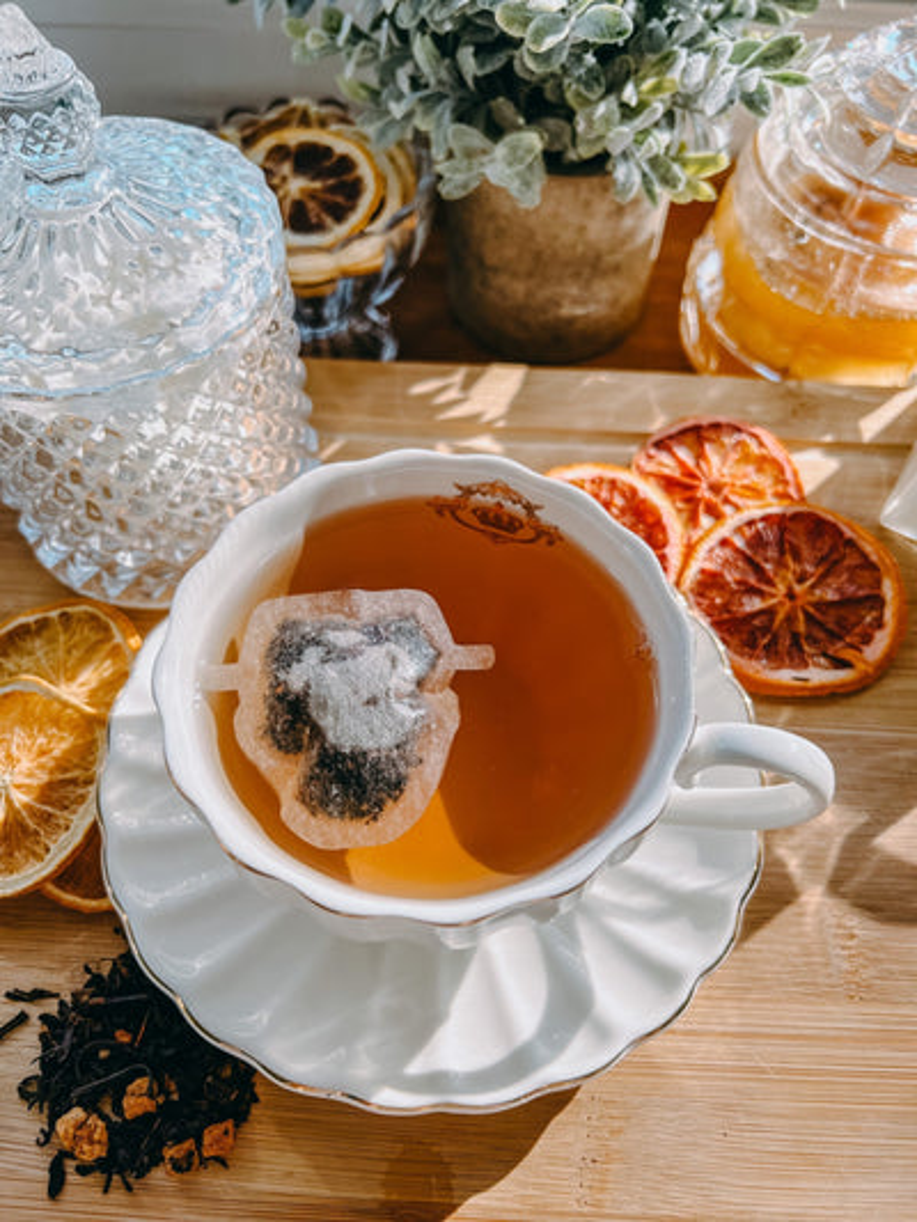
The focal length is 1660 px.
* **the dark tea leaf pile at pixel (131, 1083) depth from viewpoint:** 327 mm.
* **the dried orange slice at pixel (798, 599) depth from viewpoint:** 377 mm.
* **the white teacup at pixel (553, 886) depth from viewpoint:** 290 mm.
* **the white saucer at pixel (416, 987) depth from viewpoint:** 320 mm.
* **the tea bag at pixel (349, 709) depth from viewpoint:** 330 mm.
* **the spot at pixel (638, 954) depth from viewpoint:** 323 mm.
